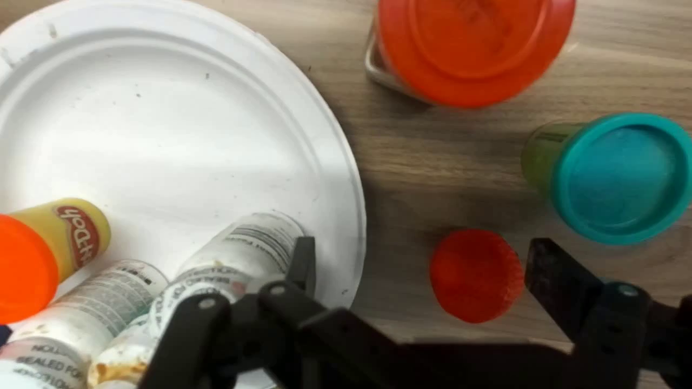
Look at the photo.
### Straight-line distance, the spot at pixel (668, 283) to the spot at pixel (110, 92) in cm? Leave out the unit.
31.1

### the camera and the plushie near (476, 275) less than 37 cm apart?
Yes.

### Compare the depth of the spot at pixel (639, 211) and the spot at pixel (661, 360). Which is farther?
spot at pixel (639, 211)

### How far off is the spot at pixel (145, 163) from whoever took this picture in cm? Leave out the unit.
21.1

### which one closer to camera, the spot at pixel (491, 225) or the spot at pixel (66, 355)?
spot at pixel (66, 355)

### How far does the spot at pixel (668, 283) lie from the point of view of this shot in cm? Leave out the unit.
21.5

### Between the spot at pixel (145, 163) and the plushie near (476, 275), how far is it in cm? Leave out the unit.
17.7

